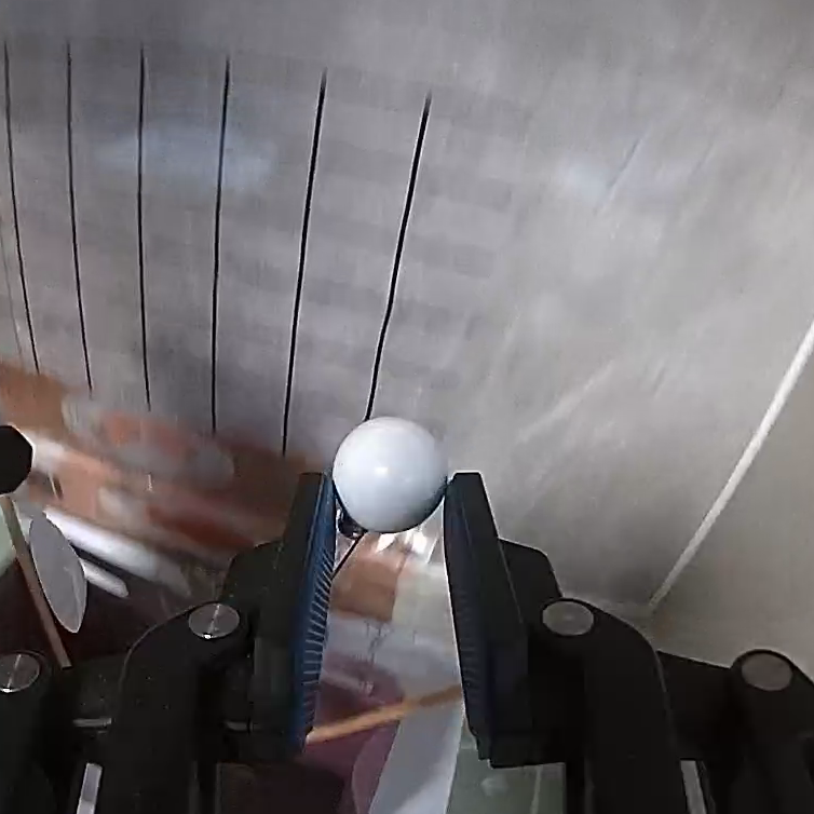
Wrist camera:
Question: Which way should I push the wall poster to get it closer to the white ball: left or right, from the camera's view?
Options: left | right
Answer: right

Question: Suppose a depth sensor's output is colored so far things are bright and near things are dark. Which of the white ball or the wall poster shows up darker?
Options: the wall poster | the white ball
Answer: the white ball

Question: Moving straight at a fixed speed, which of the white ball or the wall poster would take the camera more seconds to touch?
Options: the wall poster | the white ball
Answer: the wall poster

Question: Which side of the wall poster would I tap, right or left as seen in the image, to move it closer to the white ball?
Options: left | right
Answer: left

